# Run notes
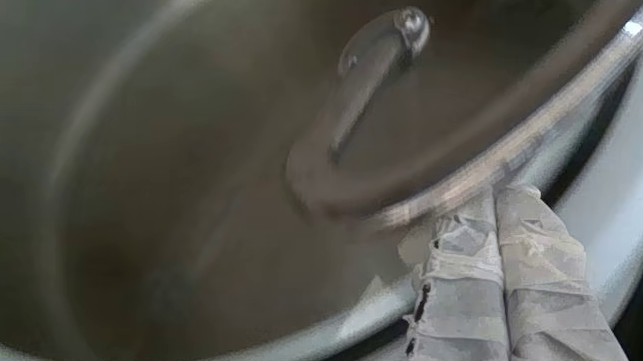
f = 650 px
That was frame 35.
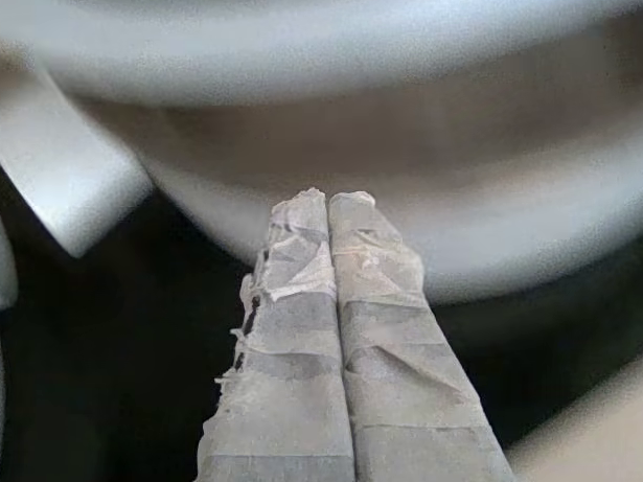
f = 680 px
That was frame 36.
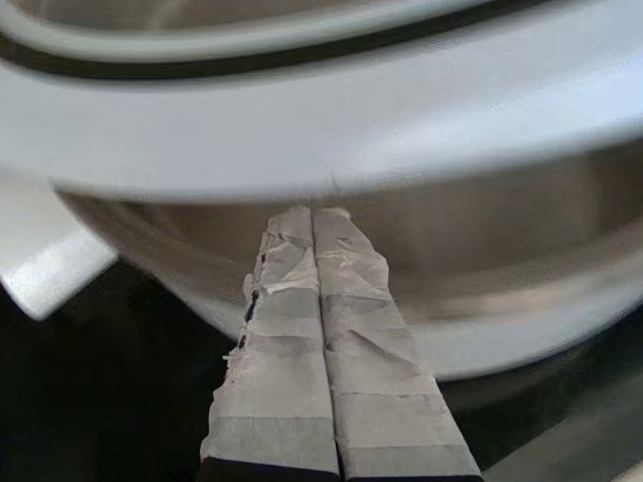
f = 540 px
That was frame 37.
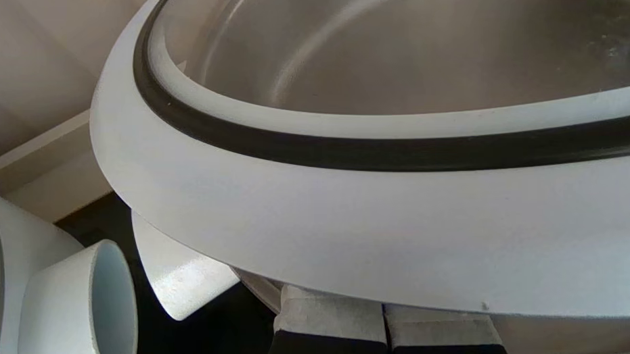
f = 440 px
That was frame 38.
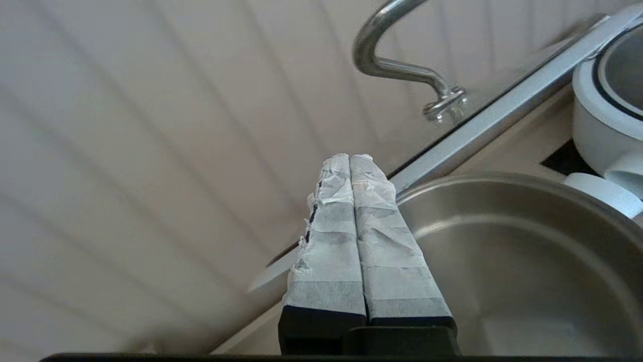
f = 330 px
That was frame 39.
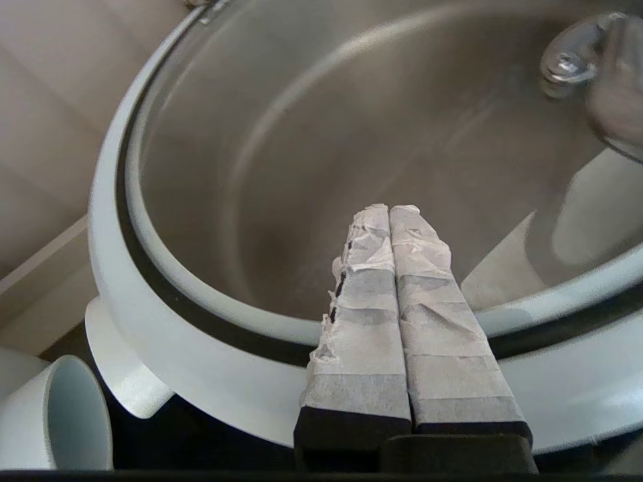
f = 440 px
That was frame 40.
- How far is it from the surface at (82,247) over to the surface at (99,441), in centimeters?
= 21.6
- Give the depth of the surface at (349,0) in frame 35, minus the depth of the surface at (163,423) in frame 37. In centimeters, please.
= 11.5
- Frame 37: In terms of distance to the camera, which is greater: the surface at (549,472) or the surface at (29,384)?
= surface at (29,384)
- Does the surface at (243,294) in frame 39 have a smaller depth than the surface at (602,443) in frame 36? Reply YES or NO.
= NO
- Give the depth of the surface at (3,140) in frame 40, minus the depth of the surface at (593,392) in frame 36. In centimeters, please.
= 7.3
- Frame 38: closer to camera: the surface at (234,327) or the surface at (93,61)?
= surface at (234,327)
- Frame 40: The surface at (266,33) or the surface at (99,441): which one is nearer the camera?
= surface at (99,441)
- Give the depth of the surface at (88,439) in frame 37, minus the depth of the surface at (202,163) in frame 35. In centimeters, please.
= -12.6
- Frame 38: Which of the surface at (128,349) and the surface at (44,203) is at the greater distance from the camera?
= surface at (44,203)
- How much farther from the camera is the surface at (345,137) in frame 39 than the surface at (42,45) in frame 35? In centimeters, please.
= 9.1
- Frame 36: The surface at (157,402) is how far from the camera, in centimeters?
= 32.3
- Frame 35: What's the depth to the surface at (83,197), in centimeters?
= 37.2
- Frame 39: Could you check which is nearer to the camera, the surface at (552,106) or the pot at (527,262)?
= pot at (527,262)
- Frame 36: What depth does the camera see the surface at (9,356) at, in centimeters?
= 34.4
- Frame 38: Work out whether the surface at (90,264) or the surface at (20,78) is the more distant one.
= surface at (20,78)
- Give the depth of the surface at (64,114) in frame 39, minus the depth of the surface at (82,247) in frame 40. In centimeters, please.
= -8.5
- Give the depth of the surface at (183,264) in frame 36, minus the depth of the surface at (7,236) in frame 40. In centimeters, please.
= -6.3
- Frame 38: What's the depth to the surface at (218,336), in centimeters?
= 29.2
